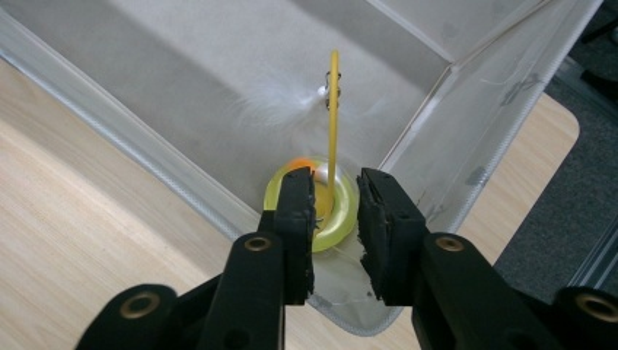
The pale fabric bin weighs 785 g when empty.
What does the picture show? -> A black gripper reaches over a pale grey bin on a wooden surface, with a yellow-green ring-shaped object, a thin yellow piece and some white feathery material in view.
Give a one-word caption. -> Gripper
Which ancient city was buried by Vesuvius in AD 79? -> Pompeii
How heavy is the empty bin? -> 785 g
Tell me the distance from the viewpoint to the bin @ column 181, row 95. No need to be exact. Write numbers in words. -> thirty-four centimetres
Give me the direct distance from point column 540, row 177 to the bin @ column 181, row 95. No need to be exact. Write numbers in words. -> forty-one centimetres
